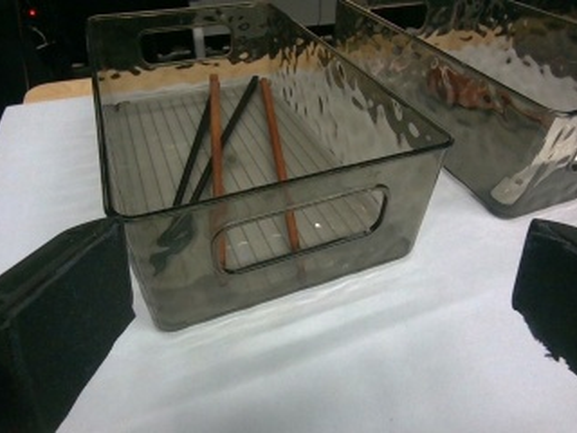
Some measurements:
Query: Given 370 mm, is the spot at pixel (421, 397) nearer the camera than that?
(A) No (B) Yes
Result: (B) Yes
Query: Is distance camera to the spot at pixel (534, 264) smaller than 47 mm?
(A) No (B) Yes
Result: (A) No
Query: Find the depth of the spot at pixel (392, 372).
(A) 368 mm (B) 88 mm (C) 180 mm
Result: (C) 180 mm
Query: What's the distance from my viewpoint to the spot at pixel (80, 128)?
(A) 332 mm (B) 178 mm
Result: (A) 332 mm
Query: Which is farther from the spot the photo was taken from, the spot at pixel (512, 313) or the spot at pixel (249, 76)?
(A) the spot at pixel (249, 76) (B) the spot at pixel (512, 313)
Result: (A) the spot at pixel (249, 76)
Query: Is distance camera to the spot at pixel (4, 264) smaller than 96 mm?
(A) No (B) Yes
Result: (A) No
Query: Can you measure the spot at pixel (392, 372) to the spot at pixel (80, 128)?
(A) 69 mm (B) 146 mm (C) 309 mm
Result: (C) 309 mm
